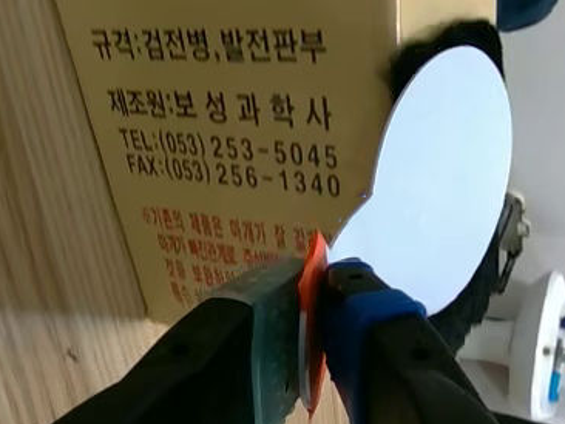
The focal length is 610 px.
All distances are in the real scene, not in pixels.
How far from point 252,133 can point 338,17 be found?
40mm

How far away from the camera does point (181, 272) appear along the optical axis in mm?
204

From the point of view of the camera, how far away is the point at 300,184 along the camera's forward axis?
0.16 meters

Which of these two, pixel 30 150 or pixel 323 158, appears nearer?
pixel 323 158

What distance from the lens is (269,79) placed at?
15.5cm

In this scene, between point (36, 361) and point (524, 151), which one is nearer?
point (36, 361)

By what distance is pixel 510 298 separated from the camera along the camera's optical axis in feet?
7.95

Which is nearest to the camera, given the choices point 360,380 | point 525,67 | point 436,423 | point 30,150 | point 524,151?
point 436,423

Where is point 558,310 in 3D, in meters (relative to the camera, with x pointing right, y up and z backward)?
(1.078, -0.384, -2.222)

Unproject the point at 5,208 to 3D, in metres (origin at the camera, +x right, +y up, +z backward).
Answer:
(-0.076, 0.000, -0.181)

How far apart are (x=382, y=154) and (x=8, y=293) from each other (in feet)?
0.38

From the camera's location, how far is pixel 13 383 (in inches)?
7.40

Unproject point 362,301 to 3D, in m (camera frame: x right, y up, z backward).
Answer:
(0.014, -0.016, -0.103)

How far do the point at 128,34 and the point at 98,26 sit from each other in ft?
0.04

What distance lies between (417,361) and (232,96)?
98 millimetres

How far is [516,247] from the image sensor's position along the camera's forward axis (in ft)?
7.67

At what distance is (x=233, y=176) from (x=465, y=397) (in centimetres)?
11.0

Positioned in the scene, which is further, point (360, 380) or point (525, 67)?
point (525, 67)

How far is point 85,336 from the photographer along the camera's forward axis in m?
0.21

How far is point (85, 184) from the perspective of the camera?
19.9 cm

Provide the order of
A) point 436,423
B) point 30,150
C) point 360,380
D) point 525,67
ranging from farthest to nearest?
1. point 525,67
2. point 30,150
3. point 360,380
4. point 436,423

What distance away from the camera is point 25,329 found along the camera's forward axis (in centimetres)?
18.9

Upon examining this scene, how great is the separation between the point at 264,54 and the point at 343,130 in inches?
1.04
